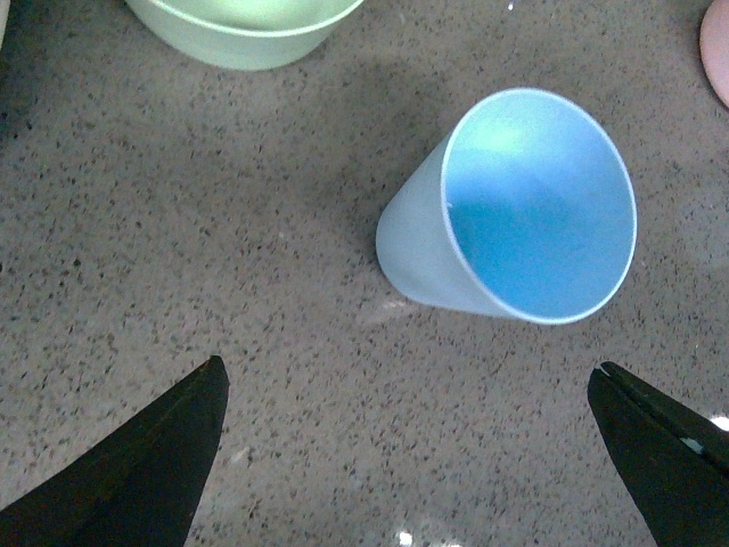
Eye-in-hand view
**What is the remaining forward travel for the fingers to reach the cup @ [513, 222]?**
I'd say 10.3 centimetres.

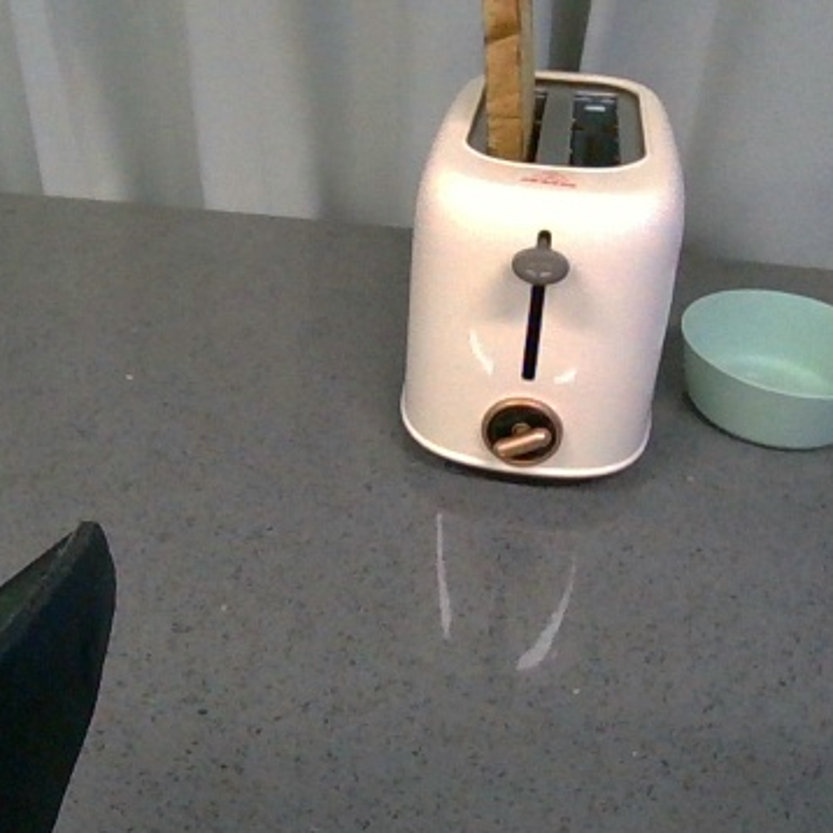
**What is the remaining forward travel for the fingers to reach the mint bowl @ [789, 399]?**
I'd say 34.0 centimetres.

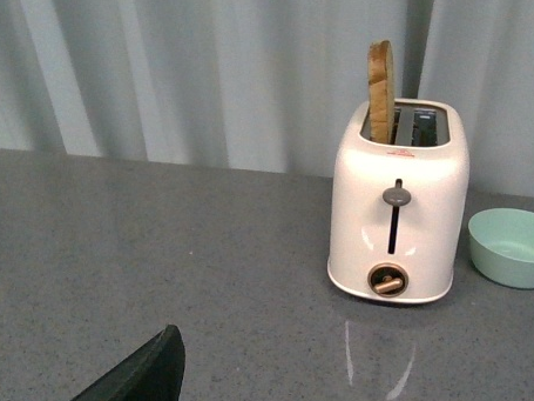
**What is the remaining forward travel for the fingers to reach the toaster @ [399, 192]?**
I'd say 28.4 centimetres.

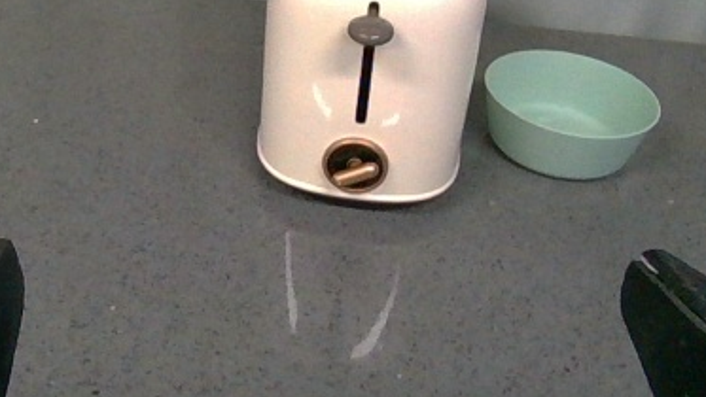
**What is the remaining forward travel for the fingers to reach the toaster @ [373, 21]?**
I'd say 28.2 centimetres.

